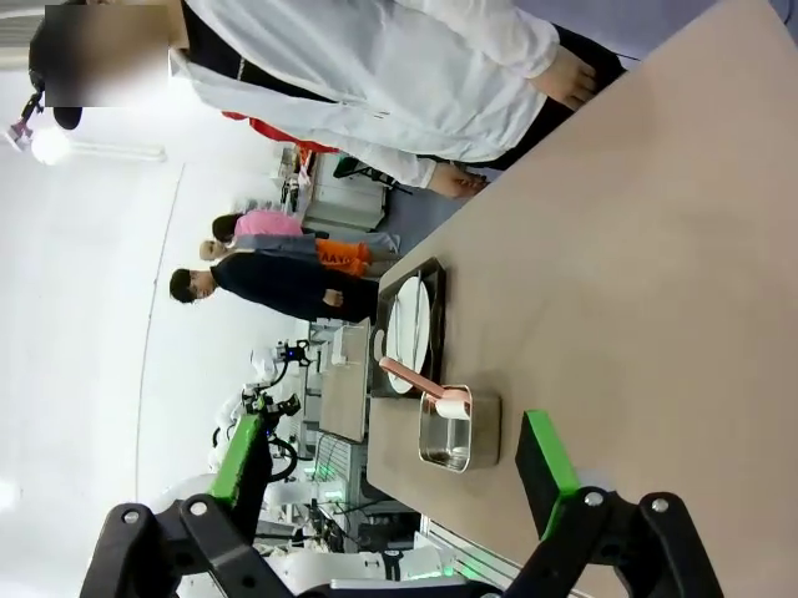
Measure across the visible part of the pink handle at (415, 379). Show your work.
Physical size ≈ 10.6 cm
Opposite edges: (381, 360), (442, 394)
Apparent size = √((442 - 381)² + (394 - 360)²) = 70 px
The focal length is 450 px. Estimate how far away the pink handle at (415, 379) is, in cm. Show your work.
Distance from the camera = focal length × physical size / apparent size = 450 × 10.6 / 70 = 68.1 cm
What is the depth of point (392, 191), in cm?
434.3
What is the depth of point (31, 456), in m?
3.336
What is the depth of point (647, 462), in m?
0.370
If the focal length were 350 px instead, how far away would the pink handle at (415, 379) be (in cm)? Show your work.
Distance from the camera = focal length × physical size / apparent size = 350 × 10.6 / 70 = 53.0 cm
